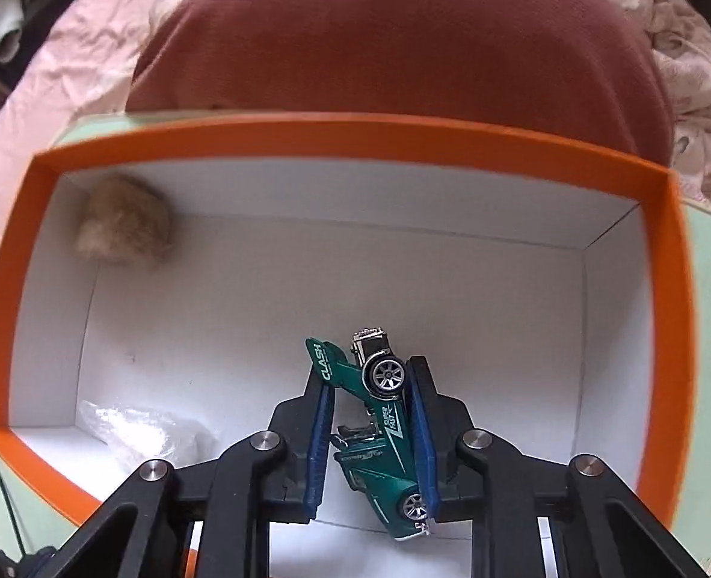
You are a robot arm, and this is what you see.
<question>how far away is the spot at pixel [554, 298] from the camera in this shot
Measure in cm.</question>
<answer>12.7 cm.</answer>
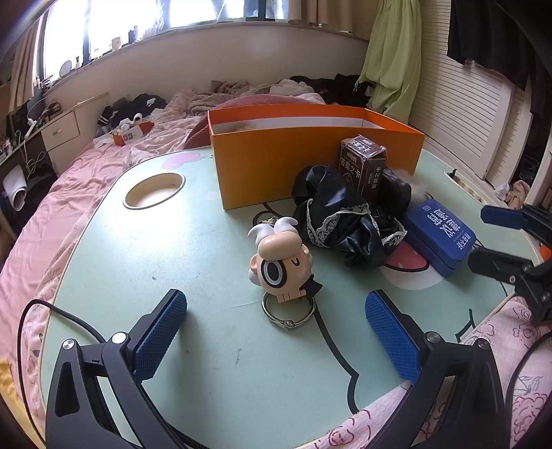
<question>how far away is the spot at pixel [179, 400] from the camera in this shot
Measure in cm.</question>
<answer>6.9 cm.</answer>
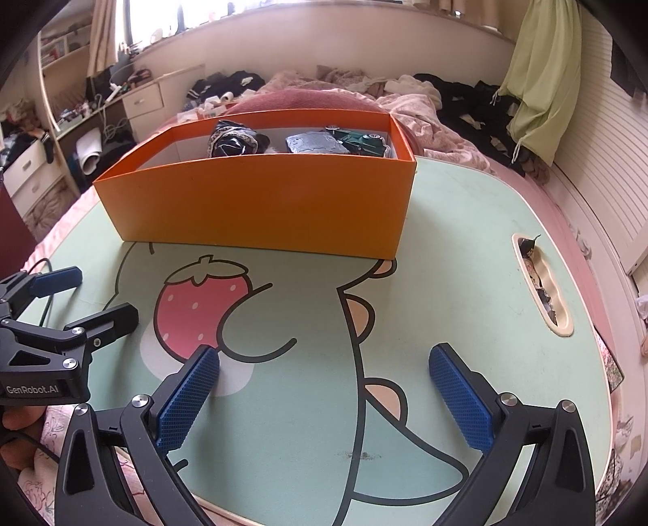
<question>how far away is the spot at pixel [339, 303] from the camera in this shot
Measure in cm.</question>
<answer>13.7 cm.</answer>
